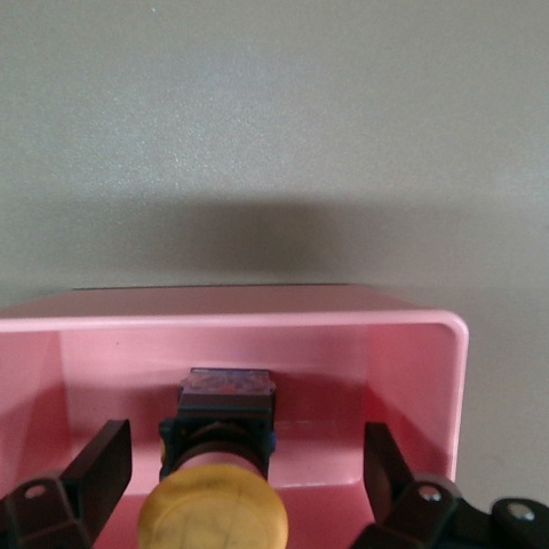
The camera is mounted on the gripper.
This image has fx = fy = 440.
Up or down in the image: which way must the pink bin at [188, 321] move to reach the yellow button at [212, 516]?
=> down
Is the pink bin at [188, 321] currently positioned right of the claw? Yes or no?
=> no
